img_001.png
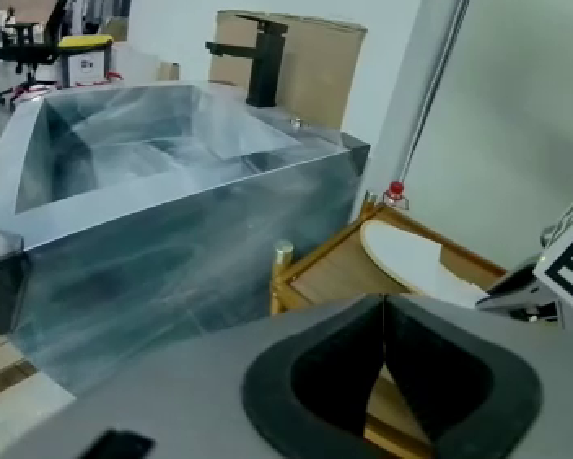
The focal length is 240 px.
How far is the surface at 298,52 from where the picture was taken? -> Around 46.5 cm
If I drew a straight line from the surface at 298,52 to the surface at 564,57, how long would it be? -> Around 58.5 cm
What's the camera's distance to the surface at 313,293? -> Around 32.7 cm
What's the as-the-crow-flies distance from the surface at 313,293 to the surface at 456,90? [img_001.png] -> Around 50.6 cm
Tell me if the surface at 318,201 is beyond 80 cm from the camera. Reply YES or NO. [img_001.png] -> NO
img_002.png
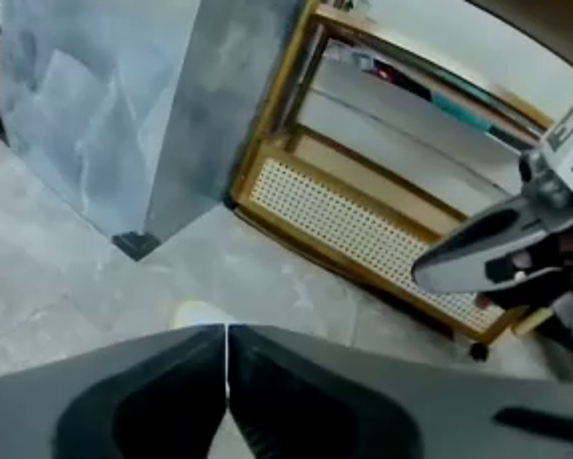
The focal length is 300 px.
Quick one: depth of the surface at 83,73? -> Around 33.4 cm
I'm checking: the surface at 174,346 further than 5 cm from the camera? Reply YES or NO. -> YES
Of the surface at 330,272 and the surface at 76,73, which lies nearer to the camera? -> The surface at 76,73
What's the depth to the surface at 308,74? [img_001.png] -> Around 46.7 cm
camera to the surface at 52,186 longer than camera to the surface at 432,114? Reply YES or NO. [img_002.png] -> NO
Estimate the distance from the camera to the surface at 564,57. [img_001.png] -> Around 18.8 cm
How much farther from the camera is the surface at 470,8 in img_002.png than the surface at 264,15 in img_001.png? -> 16.6 cm
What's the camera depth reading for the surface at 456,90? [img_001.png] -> Around 38.5 cm
